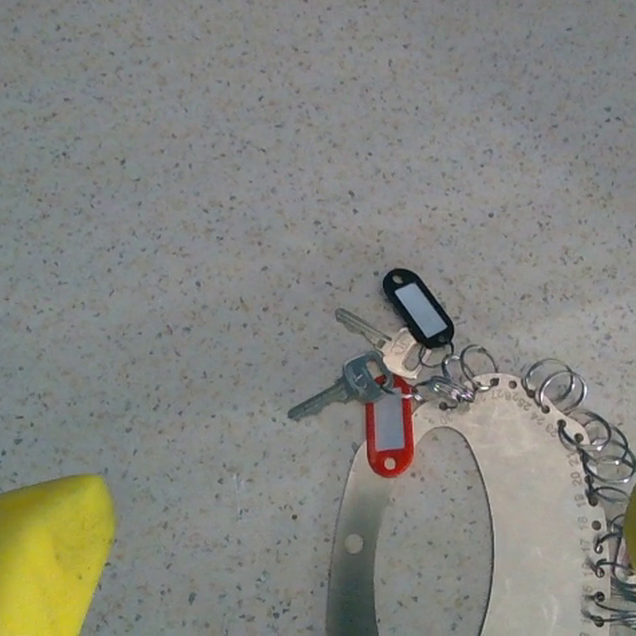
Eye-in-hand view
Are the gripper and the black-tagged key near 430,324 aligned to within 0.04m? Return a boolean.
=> false
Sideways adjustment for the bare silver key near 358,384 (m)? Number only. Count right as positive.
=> -0.005
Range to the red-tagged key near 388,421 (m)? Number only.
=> 0.250
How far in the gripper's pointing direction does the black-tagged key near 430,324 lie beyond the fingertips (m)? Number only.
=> 0.167
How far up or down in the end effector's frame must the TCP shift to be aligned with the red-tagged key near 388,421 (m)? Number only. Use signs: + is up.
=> -0.086
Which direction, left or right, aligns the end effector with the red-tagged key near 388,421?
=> right
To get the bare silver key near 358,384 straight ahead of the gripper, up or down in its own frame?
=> down
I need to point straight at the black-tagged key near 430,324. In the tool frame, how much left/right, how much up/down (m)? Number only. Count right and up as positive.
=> 0.031, -0.053
